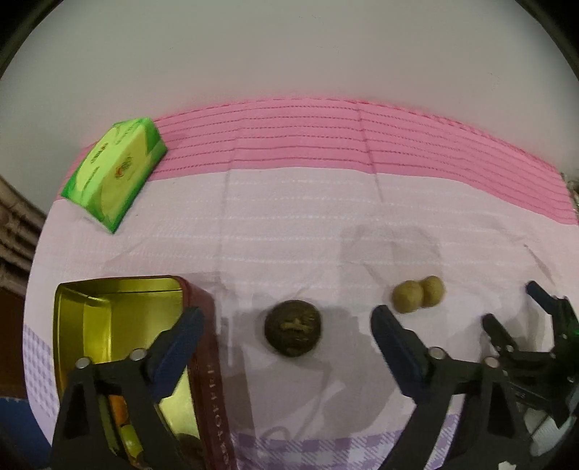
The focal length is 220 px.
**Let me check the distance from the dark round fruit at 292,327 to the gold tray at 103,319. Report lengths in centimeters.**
around 19.7 cm

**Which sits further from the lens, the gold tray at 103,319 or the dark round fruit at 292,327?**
the gold tray

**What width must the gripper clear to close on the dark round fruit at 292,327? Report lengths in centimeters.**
around 3.9 cm

